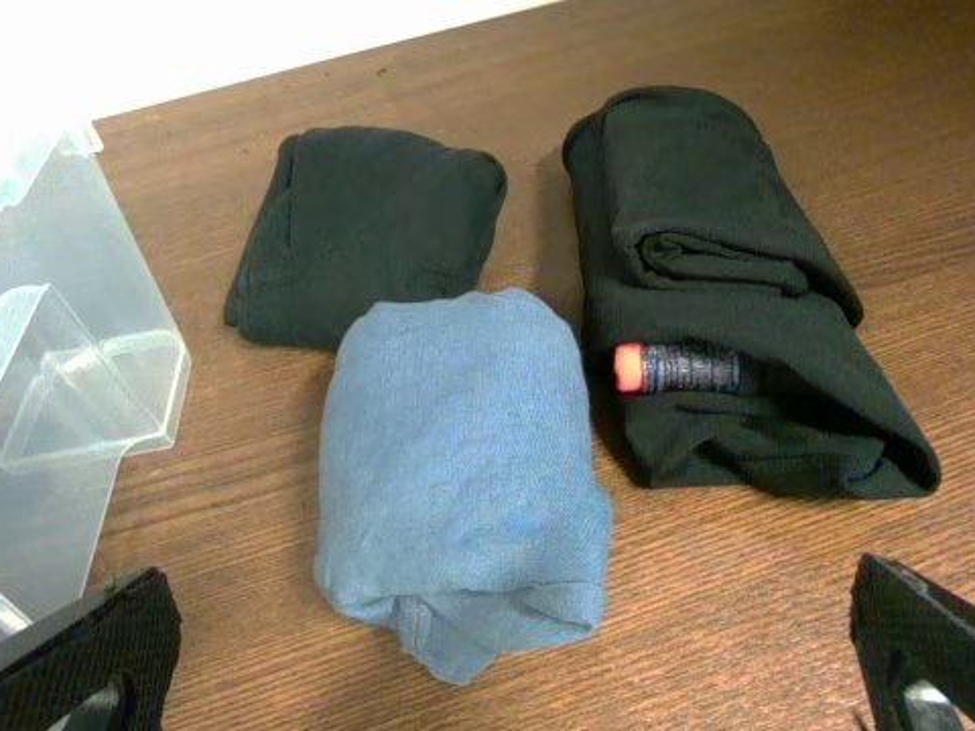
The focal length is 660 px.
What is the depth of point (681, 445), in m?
0.240
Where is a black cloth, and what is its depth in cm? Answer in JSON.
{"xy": [382, 202], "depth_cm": 30.2}
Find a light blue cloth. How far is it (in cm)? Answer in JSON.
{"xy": [464, 535], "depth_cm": 18.3}
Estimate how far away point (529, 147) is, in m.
0.431
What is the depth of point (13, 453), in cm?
20.6
